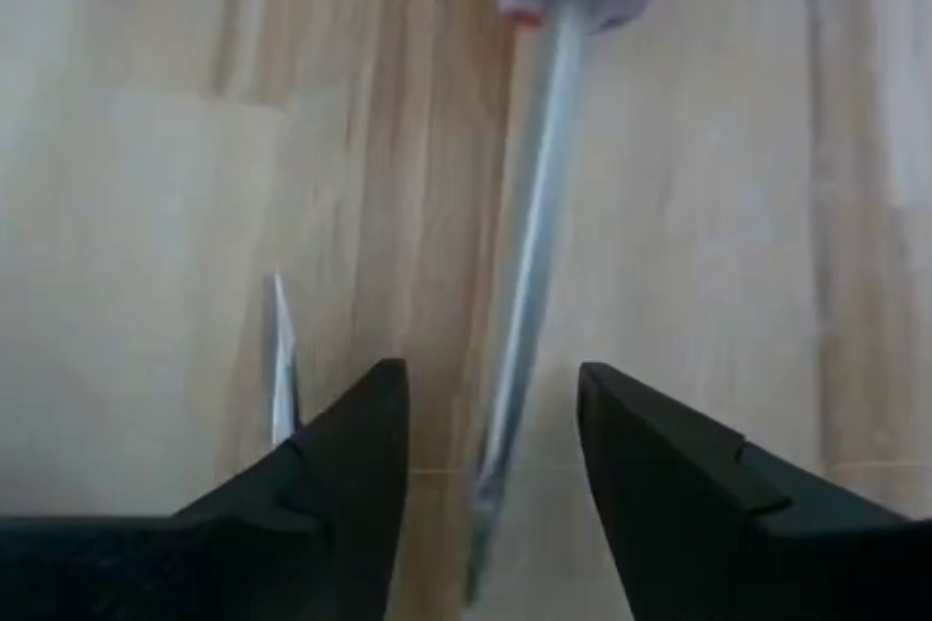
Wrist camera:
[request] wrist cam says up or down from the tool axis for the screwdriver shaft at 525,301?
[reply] up
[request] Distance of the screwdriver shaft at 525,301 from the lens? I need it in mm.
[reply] roughly 120 millimeters
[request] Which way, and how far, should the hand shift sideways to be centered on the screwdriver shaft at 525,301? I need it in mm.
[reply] 6 millimeters to the right
